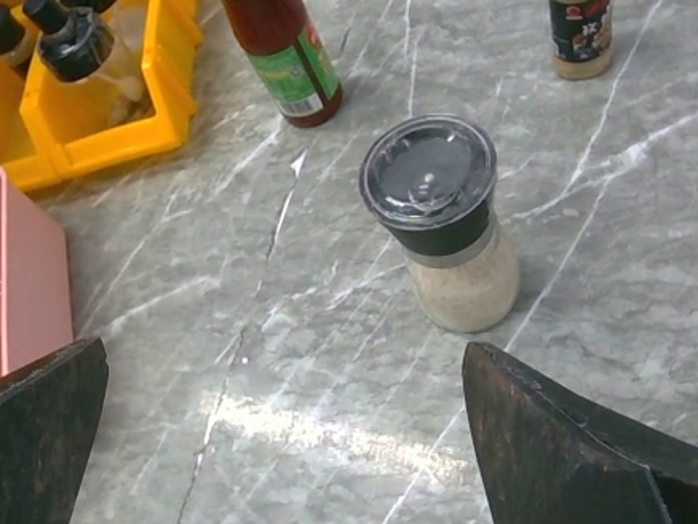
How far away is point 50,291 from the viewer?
467 millimetres

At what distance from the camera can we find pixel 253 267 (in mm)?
458

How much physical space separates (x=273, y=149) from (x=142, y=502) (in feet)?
0.92

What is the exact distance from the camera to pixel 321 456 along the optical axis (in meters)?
0.38

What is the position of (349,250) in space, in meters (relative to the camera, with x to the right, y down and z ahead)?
(-0.001, -0.008, 0.438)

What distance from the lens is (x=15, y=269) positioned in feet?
1.41

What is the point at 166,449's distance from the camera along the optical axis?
0.41 metres

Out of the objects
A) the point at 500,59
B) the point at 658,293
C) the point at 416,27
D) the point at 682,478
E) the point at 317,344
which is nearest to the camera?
the point at 682,478

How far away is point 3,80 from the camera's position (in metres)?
0.64

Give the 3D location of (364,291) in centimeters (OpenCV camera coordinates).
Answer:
(1.0, 2.0, 42.0)

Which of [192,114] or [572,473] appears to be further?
[192,114]

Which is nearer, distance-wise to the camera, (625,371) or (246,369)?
(625,371)

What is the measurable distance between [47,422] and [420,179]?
203 millimetres

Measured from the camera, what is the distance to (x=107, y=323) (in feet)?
1.56

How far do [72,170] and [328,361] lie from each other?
0.958 feet

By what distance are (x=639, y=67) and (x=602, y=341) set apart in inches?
7.70

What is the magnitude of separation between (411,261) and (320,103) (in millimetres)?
197

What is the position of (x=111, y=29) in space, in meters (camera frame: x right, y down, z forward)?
(-0.191, -0.187, 0.494)

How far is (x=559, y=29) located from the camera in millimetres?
415

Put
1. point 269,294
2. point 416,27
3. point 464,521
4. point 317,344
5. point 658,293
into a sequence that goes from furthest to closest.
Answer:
point 416,27 → point 269,294 → point 317,344 → point 658,293 → point 464,521

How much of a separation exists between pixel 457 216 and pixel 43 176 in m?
0.41

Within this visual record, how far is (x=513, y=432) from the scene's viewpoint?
115 mm

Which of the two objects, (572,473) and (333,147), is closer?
(572,473)
